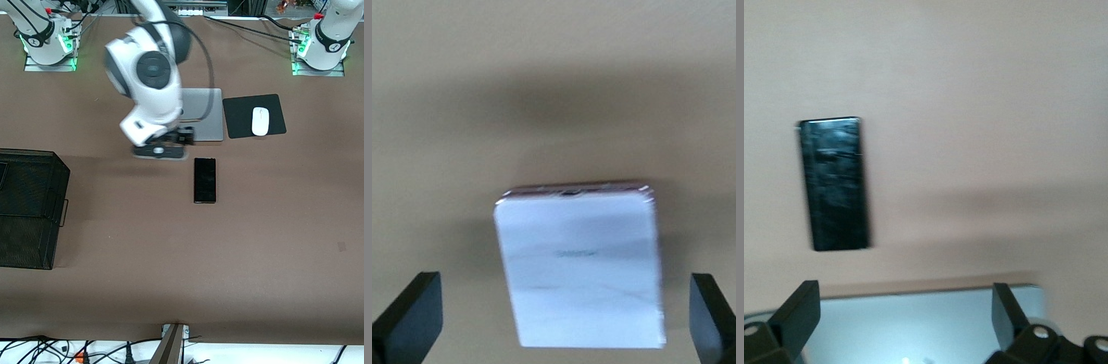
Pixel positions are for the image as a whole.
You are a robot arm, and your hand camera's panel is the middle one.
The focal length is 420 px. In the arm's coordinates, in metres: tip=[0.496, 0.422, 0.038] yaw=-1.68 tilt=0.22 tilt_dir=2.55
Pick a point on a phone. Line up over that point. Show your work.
Phone: pixel (581, 266)
Where the gripper would land: (573, 255)
Gap right in the image ≈ 0.003 m
Gap up in the image ≈ -0.006 m
Image right, in the arm's axes = (cos(yaw), sin(yaw)) = (cos(-1.68), sin(-1.68)) = (-0.109, -0.994)
Image up, in the arm's axes = (-sin(yaw), cos(yaw)) = (0.994, -0.109)
Move = gap right × image right + gap up × image up = 0.003 × (-0.109, -0.994) + (-0.006) × (0.994, -0.109) = (-0.006, -0.002) m
Goal = tip + move = (0.496, 0.422) + (-0.006, -0.002) = (0.490, 0.420) m
Length of the move = √((-0.006)² + (-0.002)²) = 0.006 m
Lined up before moving (within 0.02 m)? 0.006 < 0.02, so yes
